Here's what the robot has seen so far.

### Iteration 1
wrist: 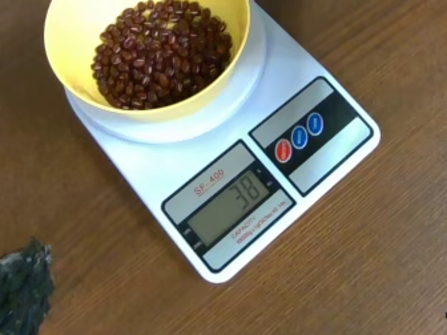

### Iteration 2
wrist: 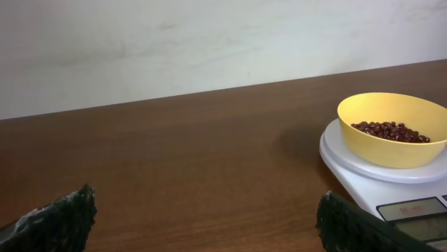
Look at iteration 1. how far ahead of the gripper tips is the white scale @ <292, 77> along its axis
21.7 cm

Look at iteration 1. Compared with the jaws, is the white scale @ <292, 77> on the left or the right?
right

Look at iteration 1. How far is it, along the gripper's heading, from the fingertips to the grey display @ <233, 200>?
15.6 cm

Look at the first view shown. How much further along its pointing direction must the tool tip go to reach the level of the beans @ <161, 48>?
20.5 cm

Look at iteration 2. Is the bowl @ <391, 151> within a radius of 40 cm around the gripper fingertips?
yes

